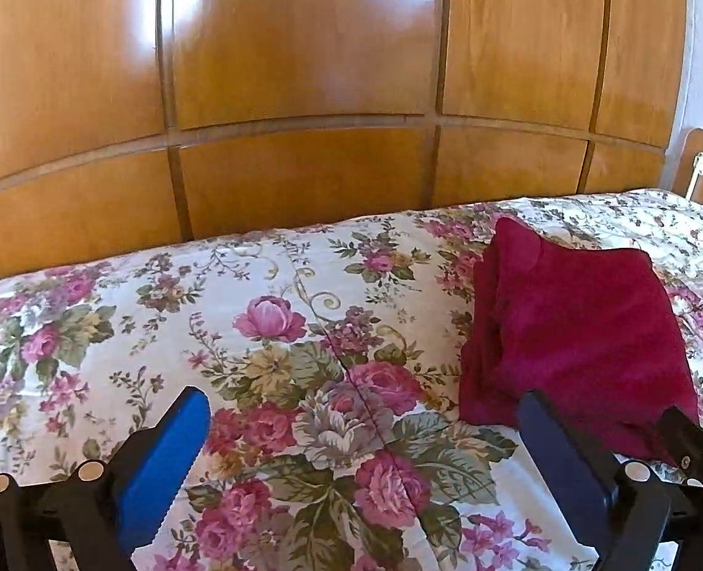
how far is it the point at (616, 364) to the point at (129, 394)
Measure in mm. 369
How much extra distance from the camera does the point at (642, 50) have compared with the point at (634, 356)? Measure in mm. 301
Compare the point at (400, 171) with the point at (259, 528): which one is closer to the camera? point at (259, 528)
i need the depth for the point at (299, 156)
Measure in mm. 516
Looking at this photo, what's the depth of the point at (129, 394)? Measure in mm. 262
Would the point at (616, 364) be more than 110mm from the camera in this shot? yep
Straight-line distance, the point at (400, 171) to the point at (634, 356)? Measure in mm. 446
